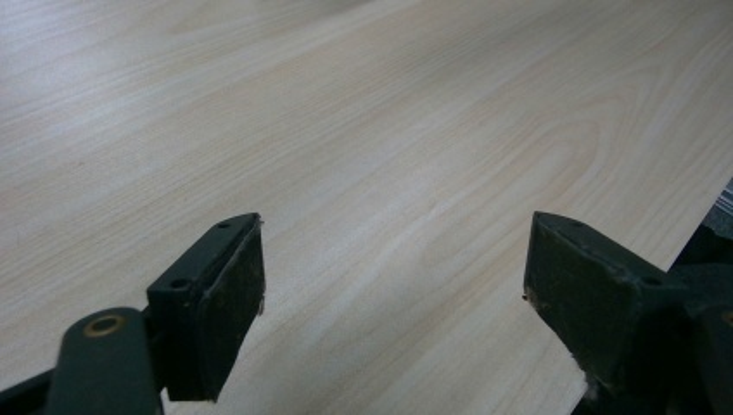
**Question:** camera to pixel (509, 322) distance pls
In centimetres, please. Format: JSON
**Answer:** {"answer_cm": 13.3}

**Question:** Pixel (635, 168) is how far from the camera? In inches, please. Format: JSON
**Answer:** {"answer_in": 7.1}

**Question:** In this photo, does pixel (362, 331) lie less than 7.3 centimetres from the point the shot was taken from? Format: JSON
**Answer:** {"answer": false}

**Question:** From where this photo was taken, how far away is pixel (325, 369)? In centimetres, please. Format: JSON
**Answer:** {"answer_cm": 11.8}

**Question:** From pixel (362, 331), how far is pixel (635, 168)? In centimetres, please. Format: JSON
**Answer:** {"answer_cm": 15.6}

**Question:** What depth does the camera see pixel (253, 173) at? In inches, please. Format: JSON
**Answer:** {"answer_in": 6.1}

